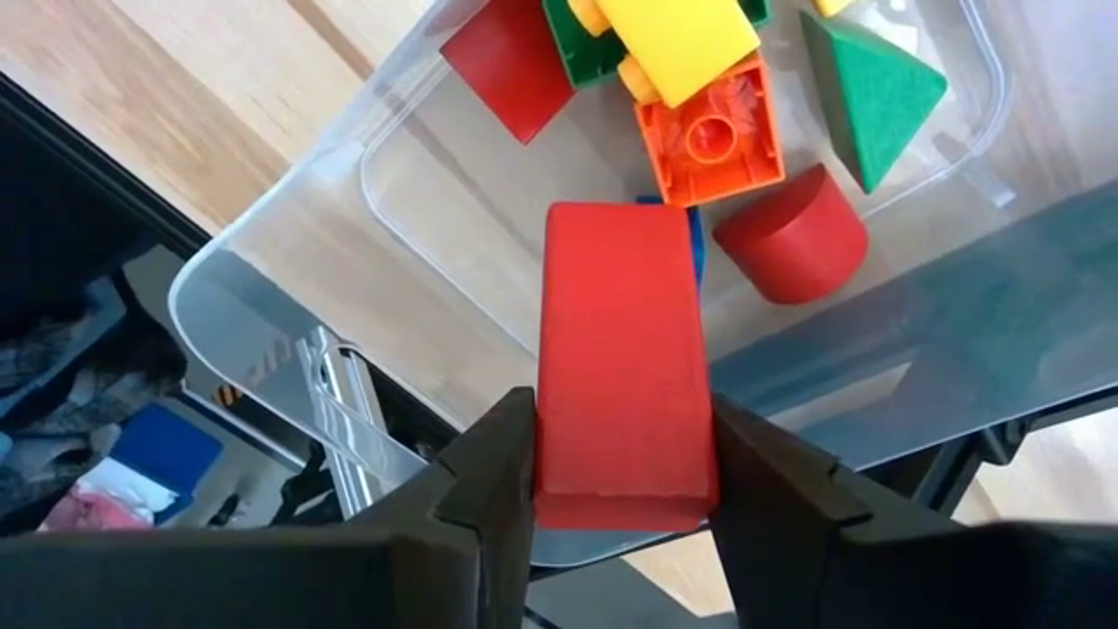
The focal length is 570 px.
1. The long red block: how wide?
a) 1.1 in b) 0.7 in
a)
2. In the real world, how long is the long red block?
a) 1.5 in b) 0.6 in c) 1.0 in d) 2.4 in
d)
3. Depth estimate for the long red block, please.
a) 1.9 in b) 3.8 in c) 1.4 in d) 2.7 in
b)
